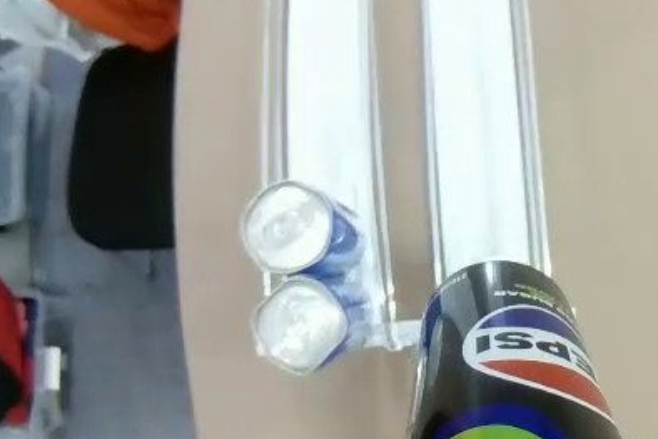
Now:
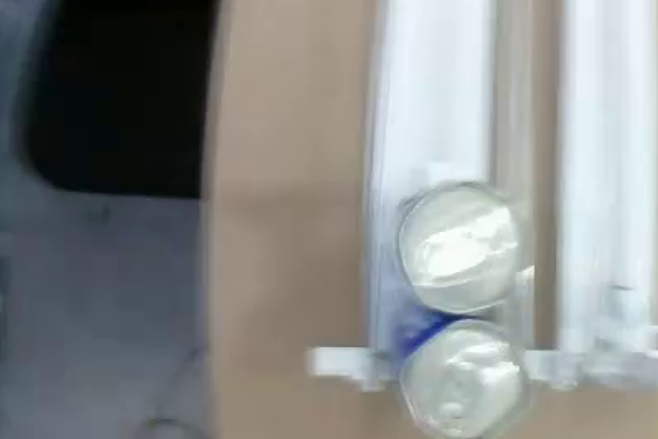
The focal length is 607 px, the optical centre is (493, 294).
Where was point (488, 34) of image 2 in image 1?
[365, 69]
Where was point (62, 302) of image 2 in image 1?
[121, 355]
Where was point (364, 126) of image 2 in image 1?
[280, 156]
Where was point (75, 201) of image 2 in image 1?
[125, 263]
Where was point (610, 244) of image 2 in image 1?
[485, 221]
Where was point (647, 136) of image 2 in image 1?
[509, 126]
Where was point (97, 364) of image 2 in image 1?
[157, 408]
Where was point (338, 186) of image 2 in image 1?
hidden
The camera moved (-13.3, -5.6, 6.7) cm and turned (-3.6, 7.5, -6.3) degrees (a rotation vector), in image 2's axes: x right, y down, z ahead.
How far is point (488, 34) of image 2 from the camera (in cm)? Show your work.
Match in image 1: (365, 69)
Lens distortion: too large to triangulate
Depth ≈ 35.4 cm
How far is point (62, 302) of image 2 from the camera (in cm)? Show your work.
Match in image 1: (121, 355)
Lens distortion: too large to triangulate
Depth ≈ 110.3 cm
